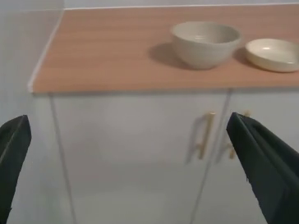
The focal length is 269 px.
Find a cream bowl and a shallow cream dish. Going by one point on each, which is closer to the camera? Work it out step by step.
Cream bowl: pixel (205, 44), depth ≈ 50.8 cm
Shallow cream dish: pixel (280, 53), depth ≈ 62.5 cm
Compare the depths: 50.8 < 62.5
Closer: cream bowl
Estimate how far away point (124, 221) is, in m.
0.902
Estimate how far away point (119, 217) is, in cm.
88.1
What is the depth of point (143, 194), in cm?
79.0
